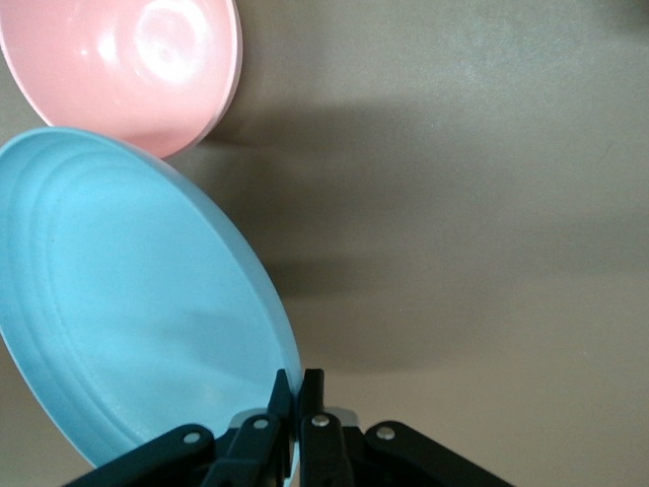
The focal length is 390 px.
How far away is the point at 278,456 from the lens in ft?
0.37

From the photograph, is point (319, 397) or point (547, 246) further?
point (547, 246)

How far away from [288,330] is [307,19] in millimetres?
191

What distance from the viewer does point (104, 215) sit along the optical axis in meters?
0.17

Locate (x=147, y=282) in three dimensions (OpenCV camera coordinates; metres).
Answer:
(-0.082, 0.017, 0.179)

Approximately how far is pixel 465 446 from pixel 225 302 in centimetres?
26.8

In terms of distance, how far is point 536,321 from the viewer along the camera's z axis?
278 mm

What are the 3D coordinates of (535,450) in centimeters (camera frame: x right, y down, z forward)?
(17.0, 16.8, 31.7)

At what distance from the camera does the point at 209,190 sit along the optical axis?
28.5 cm

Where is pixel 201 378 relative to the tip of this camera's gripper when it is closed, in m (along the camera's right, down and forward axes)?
(-0.051, 0.006, 0.030)

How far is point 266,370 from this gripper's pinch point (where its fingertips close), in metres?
0.02

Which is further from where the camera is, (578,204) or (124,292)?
(578,204)

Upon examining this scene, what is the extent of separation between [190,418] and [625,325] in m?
0.29

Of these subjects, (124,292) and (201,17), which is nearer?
(124,292)

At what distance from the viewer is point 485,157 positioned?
247 mm

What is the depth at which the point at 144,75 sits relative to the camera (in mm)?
258

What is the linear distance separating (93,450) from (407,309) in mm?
212

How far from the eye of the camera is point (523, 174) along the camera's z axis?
0.25 m

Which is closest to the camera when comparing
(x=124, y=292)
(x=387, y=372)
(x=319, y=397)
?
(x=319, y=397)

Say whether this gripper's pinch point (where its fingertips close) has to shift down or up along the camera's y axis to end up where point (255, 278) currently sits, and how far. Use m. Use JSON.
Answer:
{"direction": "up", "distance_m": 0.048}

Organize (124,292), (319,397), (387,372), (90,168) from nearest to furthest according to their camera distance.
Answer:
(319,397)
(90,168)
(124,292)
(387,372)

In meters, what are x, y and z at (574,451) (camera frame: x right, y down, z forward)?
(0.199, 0.166, 0.312)

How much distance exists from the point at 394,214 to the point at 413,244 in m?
0.03

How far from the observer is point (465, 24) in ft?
0.74

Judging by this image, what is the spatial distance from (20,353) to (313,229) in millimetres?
183

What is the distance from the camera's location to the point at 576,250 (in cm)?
25.8

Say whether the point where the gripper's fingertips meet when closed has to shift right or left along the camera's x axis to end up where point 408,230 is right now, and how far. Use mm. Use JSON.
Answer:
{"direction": "right", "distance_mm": 67}
